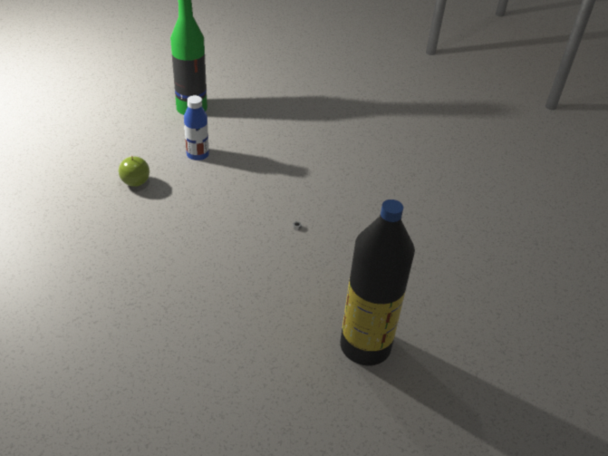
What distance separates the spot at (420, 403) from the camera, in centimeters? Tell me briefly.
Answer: 106.0 cm from the camera.
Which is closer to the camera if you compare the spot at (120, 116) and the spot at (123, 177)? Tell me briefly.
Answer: The spot at (123, 177), it seems.
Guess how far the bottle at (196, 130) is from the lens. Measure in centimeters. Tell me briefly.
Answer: Approximately 143.2 cm.
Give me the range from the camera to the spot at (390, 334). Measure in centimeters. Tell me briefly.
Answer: 106.9 cm or so.
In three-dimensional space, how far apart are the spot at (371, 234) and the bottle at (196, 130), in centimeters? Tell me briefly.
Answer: About 62.1 cm.
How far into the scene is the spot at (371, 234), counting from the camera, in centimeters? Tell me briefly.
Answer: The camera is 95.2 cm from the spot at (371, 234).
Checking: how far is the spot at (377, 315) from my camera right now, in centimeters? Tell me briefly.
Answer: Looks like 101.9 cm.
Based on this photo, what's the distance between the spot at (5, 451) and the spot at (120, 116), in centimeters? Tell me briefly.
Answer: Best guess: 86.8 cm.
